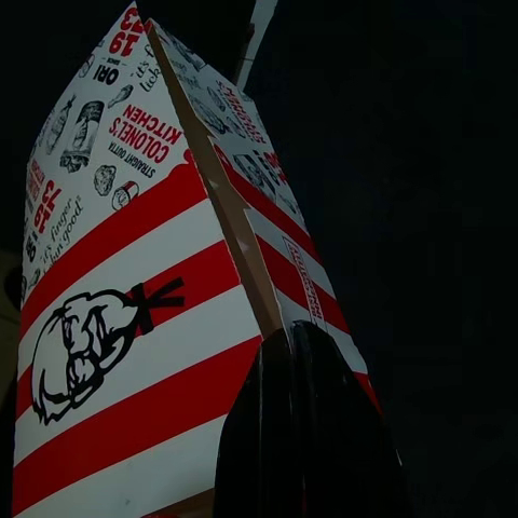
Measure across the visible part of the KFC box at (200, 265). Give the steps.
Real span ~ 12.9 cm
Opposite edges: (23, 258), (324, 271)
Span in pixels = sqrt((324 - 23)**2 + (271 - 258)**2) = 301 px
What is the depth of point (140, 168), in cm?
15.3
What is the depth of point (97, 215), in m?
0.160
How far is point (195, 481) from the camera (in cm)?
10.6
